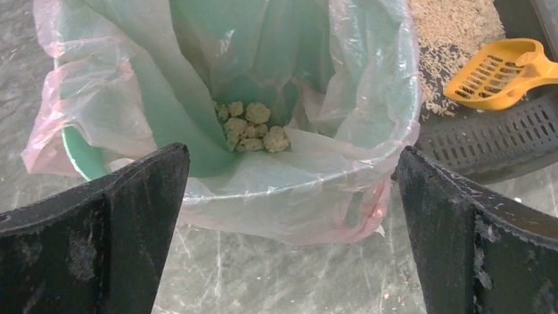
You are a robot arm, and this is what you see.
Please find the distance between the scoop @ (511,67) and the gripper's fingertips. [mm]

368 mm

How far off is the litter box @ (495,144) from the hand's fingertips (mm)?

346 mm

